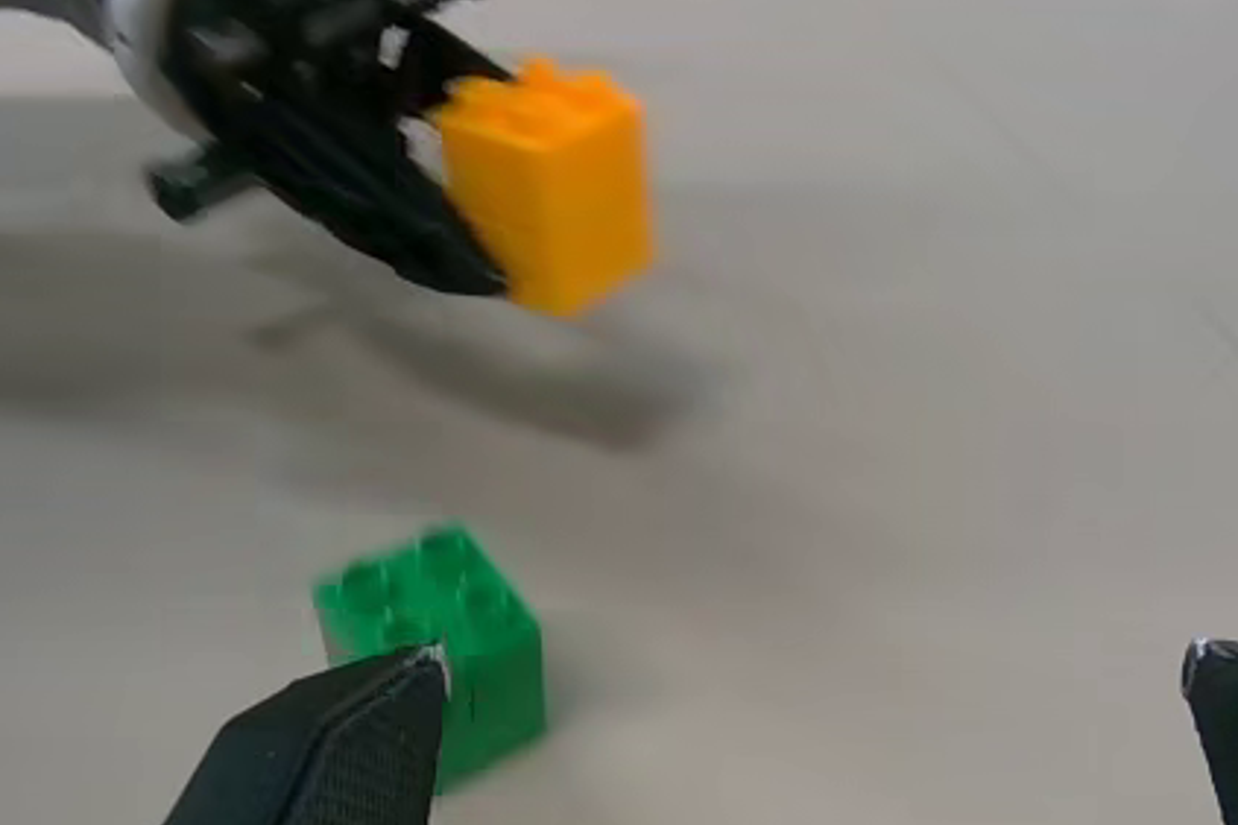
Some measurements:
Input: For my lab report, what is the width of the orange-yellow studded plastic cube at (542,150), in m? Format: JSON
Output: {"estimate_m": 0.040}
